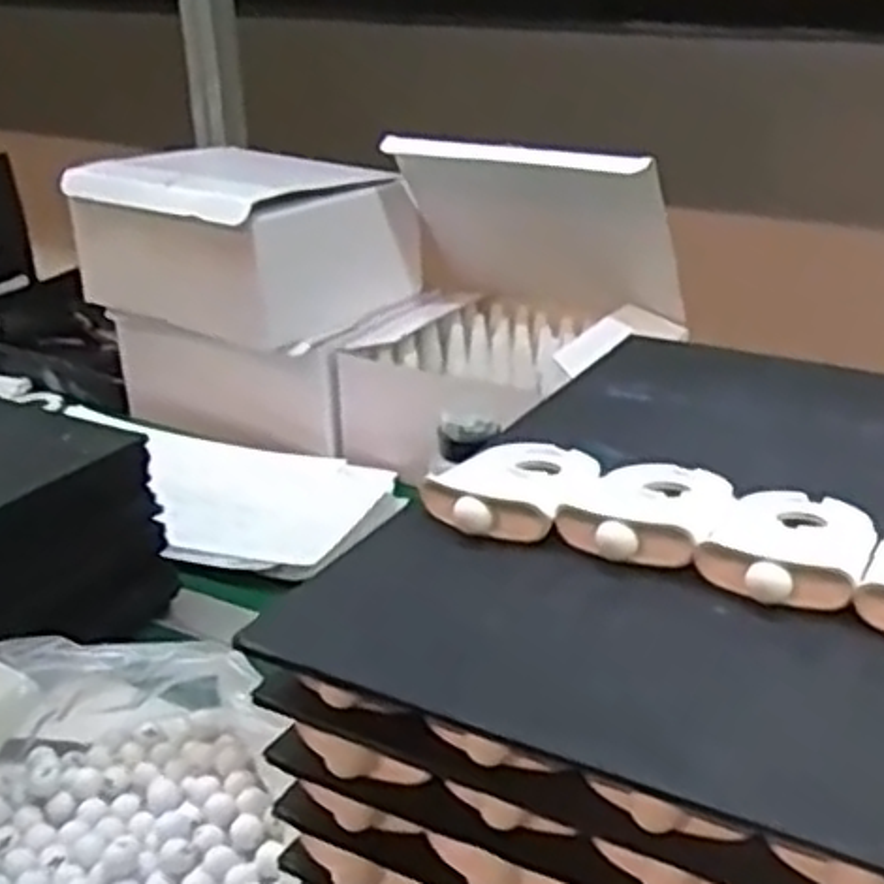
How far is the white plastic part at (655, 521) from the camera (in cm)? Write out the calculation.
Opposite edges: (561, 505), (715, 526)
Actual size ≈ 6.3 cm
Size in the image = √((715 - 561)² + (526 - 505)²) = 155 px
Focal length ≈ 1140 px
Distance = focal length × actual size / size in the image = 1140 × 6.3 / 155 = 46.3 cm
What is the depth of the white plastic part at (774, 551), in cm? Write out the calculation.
Opposite edges: (698, 546), (861, 577)
Actual size ≈ 6.4 cm
Size in the image = √((861 - 698)² + (577 - 546)²) = 166 px
Distance = focal length × actual size / size in the image = 1140 × 6.4 / 166 = 44.0 cm
